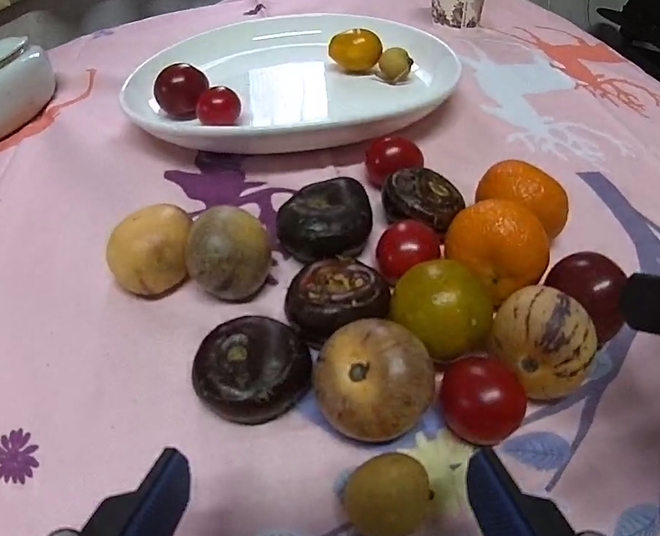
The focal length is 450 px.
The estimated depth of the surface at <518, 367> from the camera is 6 in.
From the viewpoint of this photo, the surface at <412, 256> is 7 in away.
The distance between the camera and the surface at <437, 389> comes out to 6 in.
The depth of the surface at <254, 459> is 6 in.
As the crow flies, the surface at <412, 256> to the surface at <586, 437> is 4 in.
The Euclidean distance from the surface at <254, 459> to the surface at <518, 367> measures 4 in.
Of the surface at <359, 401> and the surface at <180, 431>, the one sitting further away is the surface at <180, 431>.
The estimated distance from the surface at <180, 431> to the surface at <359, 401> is 3 in.
